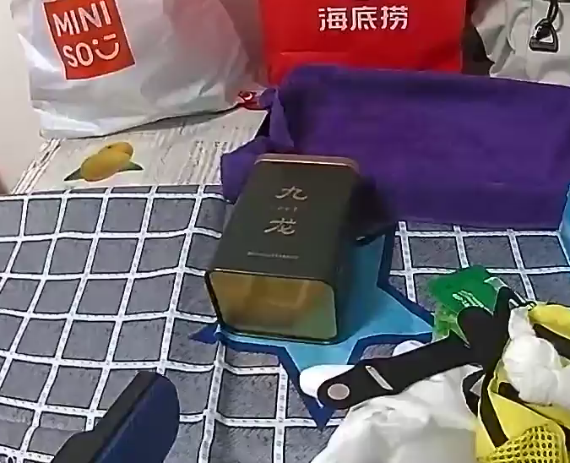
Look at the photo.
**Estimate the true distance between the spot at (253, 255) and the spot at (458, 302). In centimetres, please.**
13 cm

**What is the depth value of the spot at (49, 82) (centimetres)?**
51 cm

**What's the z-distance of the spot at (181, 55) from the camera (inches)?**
20 in

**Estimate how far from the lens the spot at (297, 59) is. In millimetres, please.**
566 mm

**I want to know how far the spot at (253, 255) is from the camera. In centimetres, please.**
31 cm

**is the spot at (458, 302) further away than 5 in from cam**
Yes

